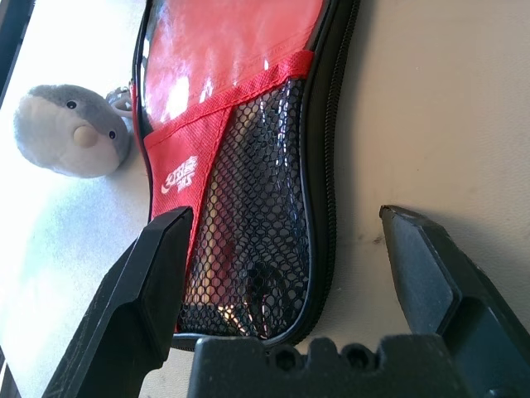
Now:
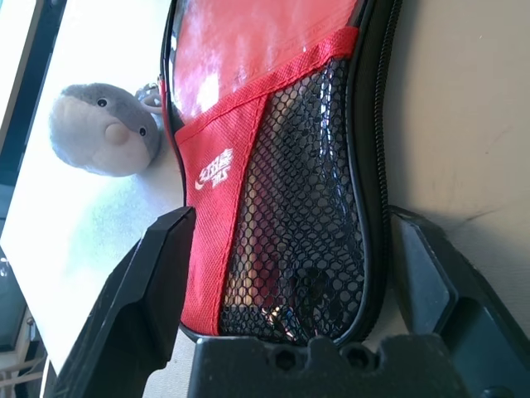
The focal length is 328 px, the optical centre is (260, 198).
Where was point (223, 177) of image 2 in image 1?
[187, 182]
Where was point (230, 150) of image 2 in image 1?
[195, 157]
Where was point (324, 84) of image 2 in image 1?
[281, 101]
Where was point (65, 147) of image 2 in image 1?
[31, 146]
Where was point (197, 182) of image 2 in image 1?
[163, 186]
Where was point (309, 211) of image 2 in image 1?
[264, 217]
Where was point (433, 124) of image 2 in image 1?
[377, 142]
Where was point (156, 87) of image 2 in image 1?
[127, 91]
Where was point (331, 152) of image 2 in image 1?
[286, 164]
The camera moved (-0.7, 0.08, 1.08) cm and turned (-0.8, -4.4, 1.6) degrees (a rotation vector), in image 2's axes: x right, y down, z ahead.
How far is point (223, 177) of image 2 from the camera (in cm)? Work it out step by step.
In image 1: (187, 182)
Lens distortion: small
Without the rotation = (187, 182) rotated by (0.8, 4.4, -1.6) degrees = (213, 179)
Disparity in x = 213 − 223 = -10 px
Pixels from centre = 213 − 260 = -47 px
Depth = (focal length × move right − pixels from centre × move ahead) ÷ disparity = (328 × (-0.7) − (-47) × 1.08) ÷ (-10) = (-229.6 − (-50.76)) ÷ (-10) = -178.84 ÷ (-10) = 17.9 cm
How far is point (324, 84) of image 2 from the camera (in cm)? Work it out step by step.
In image 1: (281, 101)
Lens distortion: small
Without the rotation = (281, 101) rotated by (0.8, 4.4, -1.6) degrees = (304, 94)
Disparity in x = 304 − 324 = -20 px
Pixels from centre = 304 − 260 = 44 px
Depth = (focal length × move right − pixels from centre × move ahead) ÷ disparity = (328 × (-0.7) − 44 × 1.08) ÷ (-20) = (-229.6 − 47.52) ÷ (-20) = -277.12 ÷ (-20) = 13.9 cm
